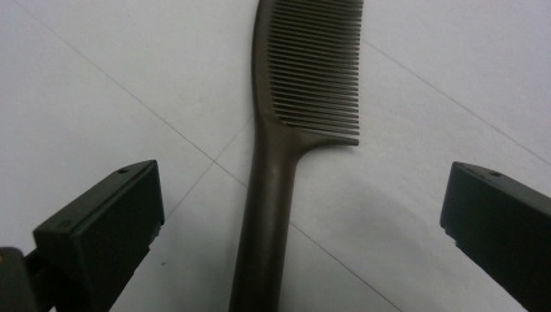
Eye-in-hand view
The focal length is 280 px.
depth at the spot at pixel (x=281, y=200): 11.7 cm
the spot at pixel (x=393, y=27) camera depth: 14.0 cm
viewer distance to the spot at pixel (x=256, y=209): 11.5 cm
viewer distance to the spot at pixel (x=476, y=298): 11.8 cm
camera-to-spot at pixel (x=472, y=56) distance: 13.7 cm
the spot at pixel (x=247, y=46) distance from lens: 14.0 cm
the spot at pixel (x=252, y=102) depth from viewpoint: 13.5 cm
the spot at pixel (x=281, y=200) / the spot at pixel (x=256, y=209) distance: 1.1 cm
